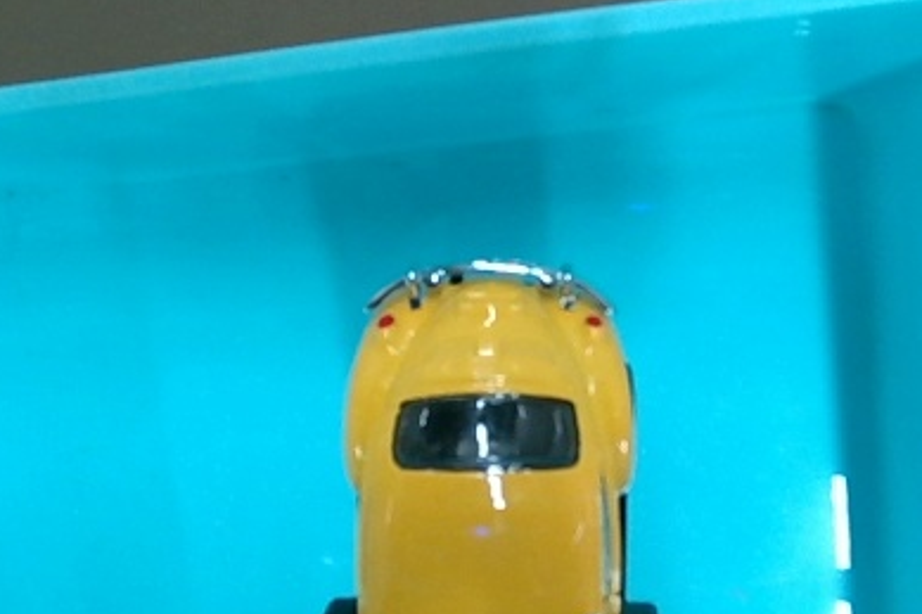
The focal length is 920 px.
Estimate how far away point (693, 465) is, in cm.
24.9
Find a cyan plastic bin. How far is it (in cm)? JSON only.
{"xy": [81, 295], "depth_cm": 25.4}
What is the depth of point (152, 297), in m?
0.253
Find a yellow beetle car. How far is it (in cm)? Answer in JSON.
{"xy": [491, 449], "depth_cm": 13.5}
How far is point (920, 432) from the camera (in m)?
0.211
